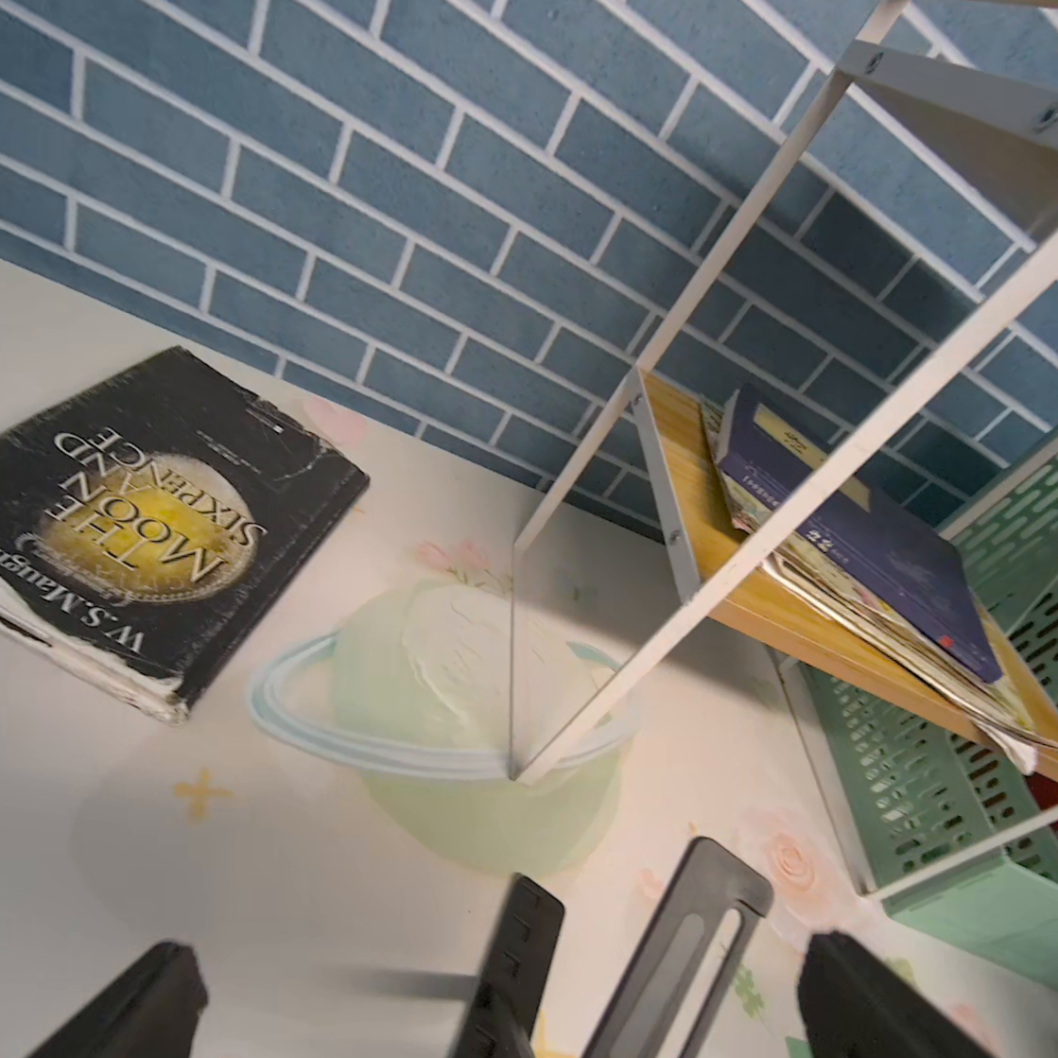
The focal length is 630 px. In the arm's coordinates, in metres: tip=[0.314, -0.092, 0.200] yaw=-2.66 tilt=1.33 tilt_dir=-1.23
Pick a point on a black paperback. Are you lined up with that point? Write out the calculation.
Black paperback: at (106, 530)
Where the gripper would land, going straight down: below the image
Gap right in the image ≈ -0.127 m
Gap up in the image ≈ 0.217 m
Image right, in the arm's axes = (cos(yaw), sin(yaw)) = (cos(-2.66), sin(-2.66)) = (-0.886, -0.463)
Image up, in the arm's axes = (-sin(yaw), cos(yaw)) = (0.463, -0.886)
Move = gap right × image right + gap up × image up = -0.127 × (-0.886, -0.463) + 0.217 × (0.463, -0.886) = (0.213, -0.133) m
New position = tip + move = (0.314, -0.092) + (0.213, -0.133) = (0.527, -0.225) m
Distance to move = √(0.213² + (-0.133)²) = 0.251 m
Lined up (within 0.02 m)? 0.251 ≥ 0.02, so no
